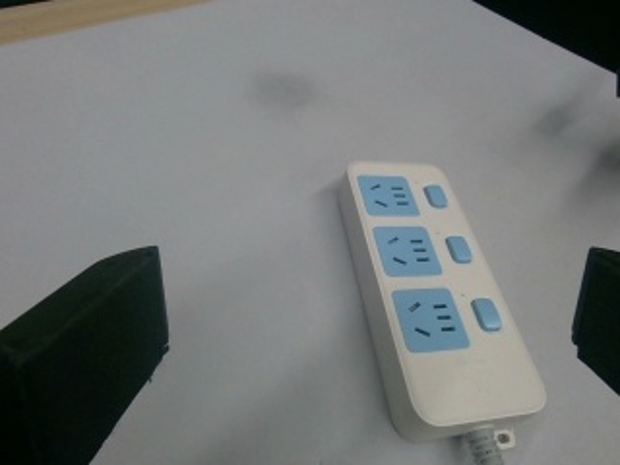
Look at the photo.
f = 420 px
Assess if the spot at pixel (562, 221) is at a larger distance from the camera than the spot at pixel (208, 369). Yes.
What's the range from the camera to the spot at pixel (287, 132) (cm)? 32.8 cm.
What's the depth of the spot at pixel (22, 285) in this frame (cm)? 22.0 cm.
How far away from the viewer does the spot at pixel (212, 95) sit (cm)? 34.2 cm.
